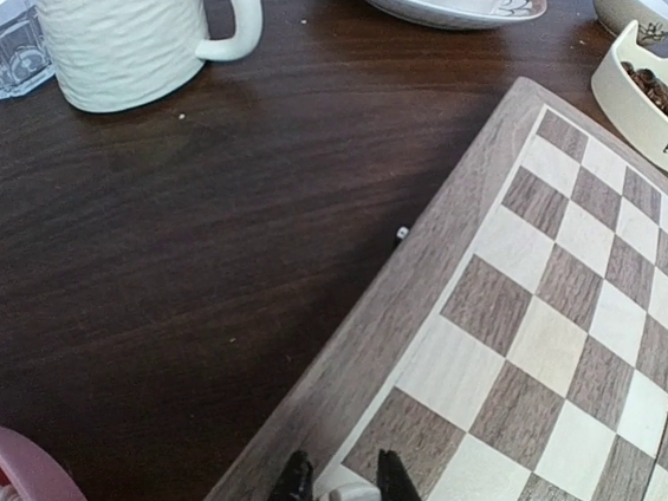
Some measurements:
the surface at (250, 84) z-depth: 8.6 inches
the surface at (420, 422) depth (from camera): 4.6 inches
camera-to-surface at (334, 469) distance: 4.3 inches
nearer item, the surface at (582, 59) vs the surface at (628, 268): the surface at (628, 268)
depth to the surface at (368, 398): 4.7 inches
